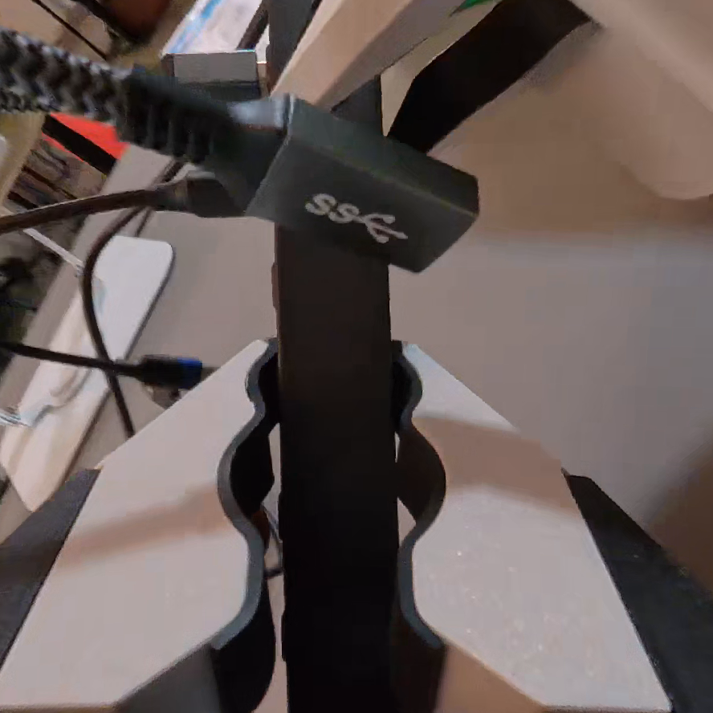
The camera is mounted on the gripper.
Prompt: Does the spot at (75, 674) appear closer to the camera than the spot at (274, 219) in this picture? Answer yes or no.
Response: yes

Prompt: Determine whether the spot at (549, 158) is located at a distance greater than 5 inches from the camera. Answer yes or no.
Response: yes

Prompt: What distance separates the spot at (113, 610) from the camera?
Response: about 2.8 inches

Prompt: How long would a straight line from the spot at (549, 158) to the spot at (113, 610) be?
Response: about 9.6 inches

